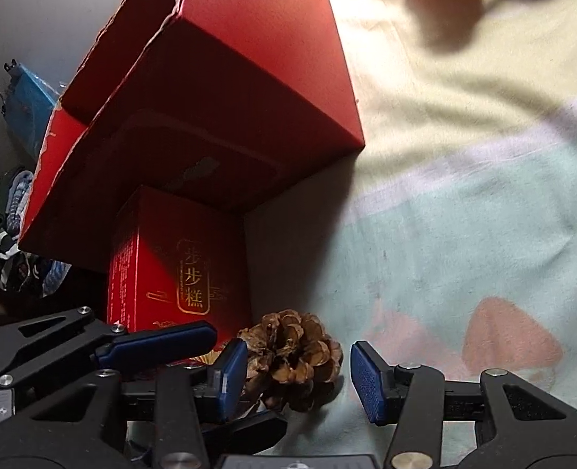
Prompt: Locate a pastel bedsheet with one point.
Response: 536,225

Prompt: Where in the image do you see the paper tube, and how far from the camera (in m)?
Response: The camera can't see the paper tube from here.

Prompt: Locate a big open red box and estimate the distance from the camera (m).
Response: 219,93, 0.18 m

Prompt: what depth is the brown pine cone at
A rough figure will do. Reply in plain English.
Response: I'd estimate 0.18 m.

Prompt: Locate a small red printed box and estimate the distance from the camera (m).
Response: 176,269, 0.22 m

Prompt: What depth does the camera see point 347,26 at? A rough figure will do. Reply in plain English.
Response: The depth is 0.26 m.

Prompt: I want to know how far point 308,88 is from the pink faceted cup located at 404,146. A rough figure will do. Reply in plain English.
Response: I can't see the pink faceted cup here.

